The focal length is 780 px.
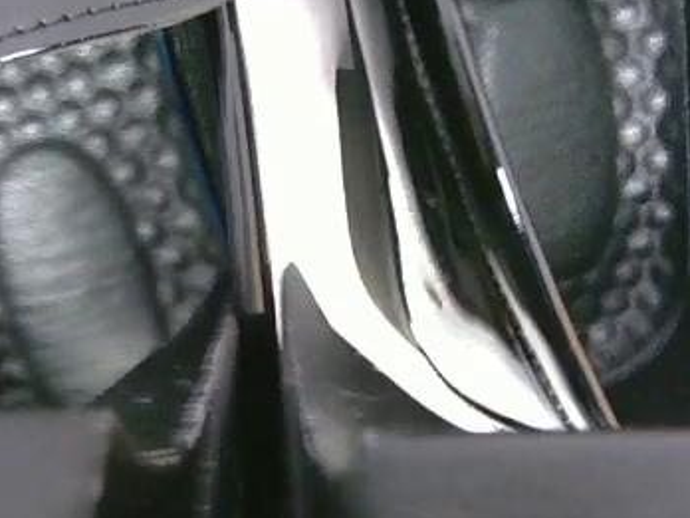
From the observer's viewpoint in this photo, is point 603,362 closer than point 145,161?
No

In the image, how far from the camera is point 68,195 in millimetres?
163

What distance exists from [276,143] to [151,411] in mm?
123

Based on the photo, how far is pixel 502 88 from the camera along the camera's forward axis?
6.85 inches

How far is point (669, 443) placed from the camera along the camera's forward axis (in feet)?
0.120

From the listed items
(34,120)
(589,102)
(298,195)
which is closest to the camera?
(34,120)

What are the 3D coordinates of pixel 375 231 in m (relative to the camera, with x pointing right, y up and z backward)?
(0.008, 0.008, -0.207)

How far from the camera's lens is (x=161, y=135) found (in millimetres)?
164

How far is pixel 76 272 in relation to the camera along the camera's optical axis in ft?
0.548

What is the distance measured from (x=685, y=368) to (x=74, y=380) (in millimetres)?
135

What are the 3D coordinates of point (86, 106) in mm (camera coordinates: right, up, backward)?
(-56, 33, -160)

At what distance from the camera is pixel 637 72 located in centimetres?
17.6

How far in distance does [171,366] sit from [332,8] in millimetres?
120

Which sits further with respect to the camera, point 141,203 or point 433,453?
point 141,203

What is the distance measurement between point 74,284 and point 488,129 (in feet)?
0.319

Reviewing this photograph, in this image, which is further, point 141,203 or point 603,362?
point 603,362

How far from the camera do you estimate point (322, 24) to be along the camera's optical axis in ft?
0.619

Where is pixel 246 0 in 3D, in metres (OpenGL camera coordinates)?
(-0.023, 0.062, -0.180)

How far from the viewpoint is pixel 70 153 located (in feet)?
0.531

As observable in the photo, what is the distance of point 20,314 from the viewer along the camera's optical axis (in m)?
0.167

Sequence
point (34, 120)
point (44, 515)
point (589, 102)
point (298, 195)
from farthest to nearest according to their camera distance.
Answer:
point (298, 195) → point (589, 102) → point (34, 120) → point (44, 515)

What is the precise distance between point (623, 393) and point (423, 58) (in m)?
0.105

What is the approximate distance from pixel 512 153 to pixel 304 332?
91mm
